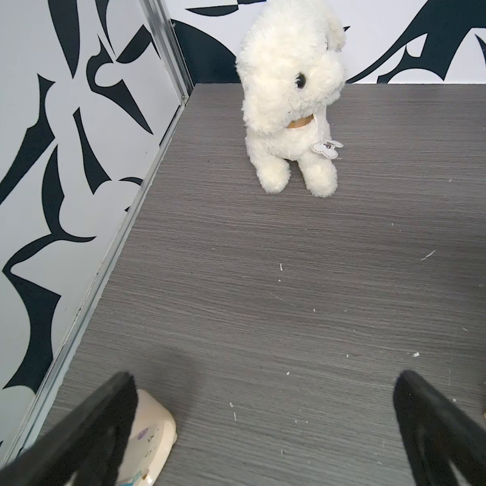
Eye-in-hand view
how much sideways and how much vertical for the gripper to target the plush dog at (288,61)
[m] Reply in plain English.
0.028 metres right and 0.108 metres up, roughly.
What's the approach-axis offset to the plush dog from the fingertips? [m] Reply in plain English.
0.238 metres or so.
